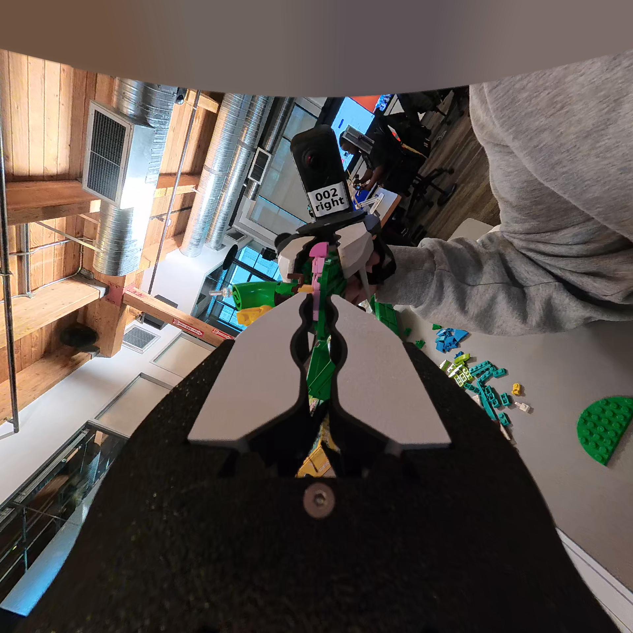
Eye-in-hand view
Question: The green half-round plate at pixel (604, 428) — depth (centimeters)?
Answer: approximately 24.0 cm

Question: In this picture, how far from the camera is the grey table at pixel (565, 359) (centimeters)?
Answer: approximately 29.9 cm

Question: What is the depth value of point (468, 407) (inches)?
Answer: approximately 2.8 in

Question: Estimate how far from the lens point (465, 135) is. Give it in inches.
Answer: approximately 121.7 in

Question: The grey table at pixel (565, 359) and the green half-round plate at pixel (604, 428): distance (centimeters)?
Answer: approximately 8.2 cm

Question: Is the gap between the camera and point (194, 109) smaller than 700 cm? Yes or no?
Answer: yes

